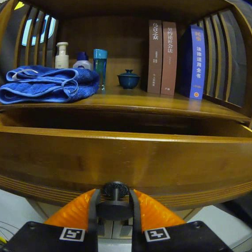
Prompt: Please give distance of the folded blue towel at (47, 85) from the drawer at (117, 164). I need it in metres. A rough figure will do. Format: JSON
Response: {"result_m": 0.19}

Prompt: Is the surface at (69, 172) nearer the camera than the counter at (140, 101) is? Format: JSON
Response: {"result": true}

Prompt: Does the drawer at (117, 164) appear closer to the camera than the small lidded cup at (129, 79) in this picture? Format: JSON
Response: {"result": true}

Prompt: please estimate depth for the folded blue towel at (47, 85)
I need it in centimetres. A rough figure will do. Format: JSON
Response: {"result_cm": 21}

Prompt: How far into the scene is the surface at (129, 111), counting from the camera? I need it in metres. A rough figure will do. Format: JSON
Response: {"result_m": 0.21}

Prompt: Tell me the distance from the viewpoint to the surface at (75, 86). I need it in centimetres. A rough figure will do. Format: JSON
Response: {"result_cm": 22}

